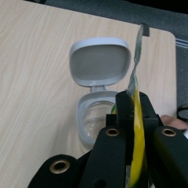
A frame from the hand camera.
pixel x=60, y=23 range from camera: 45 cm
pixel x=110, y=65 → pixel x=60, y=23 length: 29 cm
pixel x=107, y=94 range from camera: 24 cm
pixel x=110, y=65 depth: 22 cm
